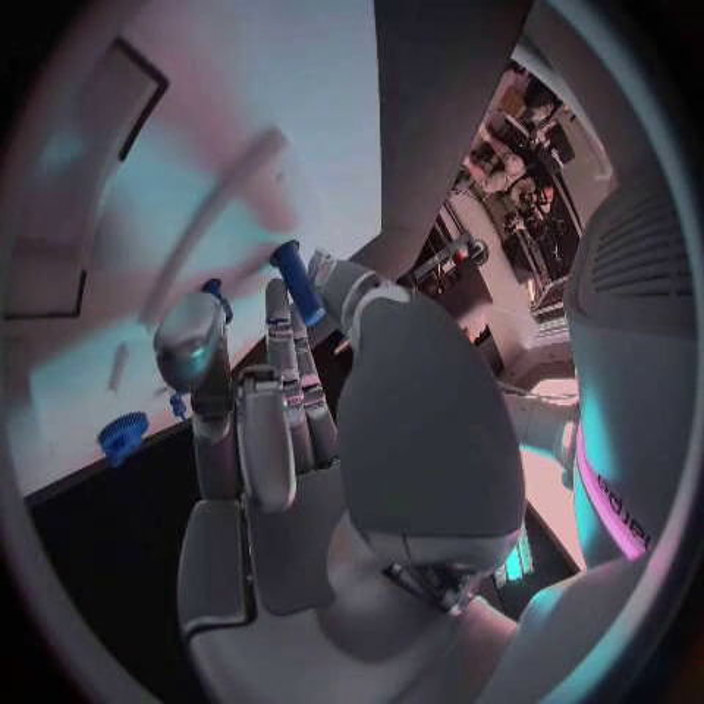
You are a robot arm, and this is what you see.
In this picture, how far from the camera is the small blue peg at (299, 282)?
0.114 m
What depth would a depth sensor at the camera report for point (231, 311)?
0.099 m
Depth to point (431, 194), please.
0.208 m
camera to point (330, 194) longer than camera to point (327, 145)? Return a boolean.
true
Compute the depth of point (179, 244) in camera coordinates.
0.063 m
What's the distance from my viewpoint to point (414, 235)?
0.317 m
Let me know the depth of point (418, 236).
0.341 m
